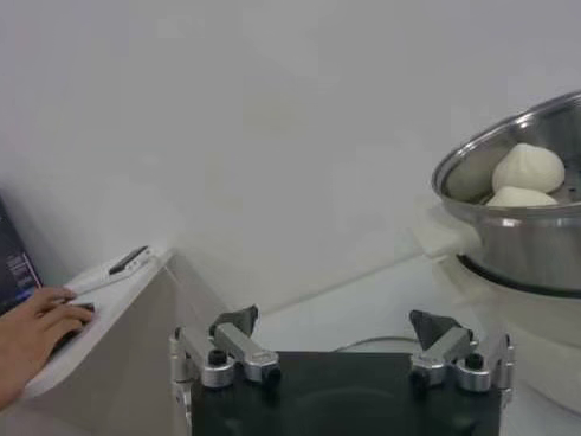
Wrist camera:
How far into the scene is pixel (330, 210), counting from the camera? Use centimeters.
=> It's roughly 69.7 cm from the lens.
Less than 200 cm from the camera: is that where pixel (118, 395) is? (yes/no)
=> yes
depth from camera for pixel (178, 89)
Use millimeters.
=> 659 mm or so.
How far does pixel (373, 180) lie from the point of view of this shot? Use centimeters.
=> It's roughly 67.1 cm from the lens.
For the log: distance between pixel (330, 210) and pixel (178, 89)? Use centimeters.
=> About 32.8 cm.
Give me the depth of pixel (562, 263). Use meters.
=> Roughly 0.253 m from the viewpoint.
